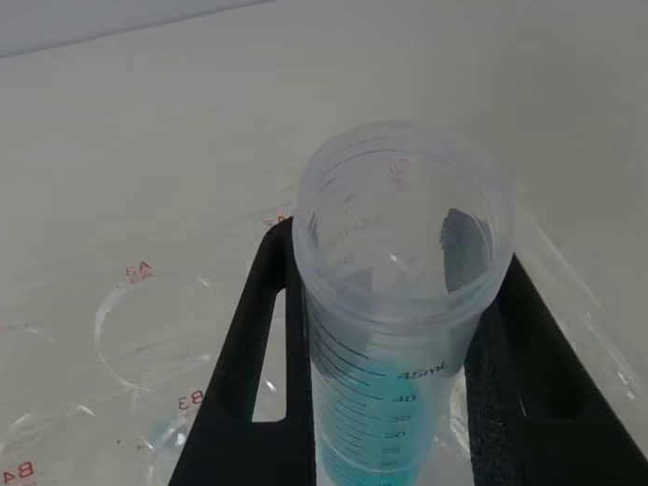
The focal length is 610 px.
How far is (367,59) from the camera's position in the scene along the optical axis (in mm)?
306

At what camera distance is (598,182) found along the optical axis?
0.28m

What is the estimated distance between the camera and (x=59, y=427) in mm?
194

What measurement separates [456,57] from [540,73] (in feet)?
0.15

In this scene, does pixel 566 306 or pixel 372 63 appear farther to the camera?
pixel 372 63

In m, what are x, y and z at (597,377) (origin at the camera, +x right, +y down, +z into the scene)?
(0.103, 0.051, 0.225)

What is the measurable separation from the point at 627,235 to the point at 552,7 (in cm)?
15.8

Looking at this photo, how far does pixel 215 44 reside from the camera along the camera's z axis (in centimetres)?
29.8

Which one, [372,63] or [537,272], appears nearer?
[537,272]

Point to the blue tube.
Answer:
(391,316)

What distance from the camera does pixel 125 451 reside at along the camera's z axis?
192 millimetres

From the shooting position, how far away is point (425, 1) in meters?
0.34

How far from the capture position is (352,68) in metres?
0.30

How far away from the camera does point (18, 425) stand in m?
0.19

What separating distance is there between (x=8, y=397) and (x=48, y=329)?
26mm

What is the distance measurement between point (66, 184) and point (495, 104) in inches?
7.98

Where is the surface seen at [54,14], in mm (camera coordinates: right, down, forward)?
(-119, -101, 270)

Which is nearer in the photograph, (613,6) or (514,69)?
(514,69)
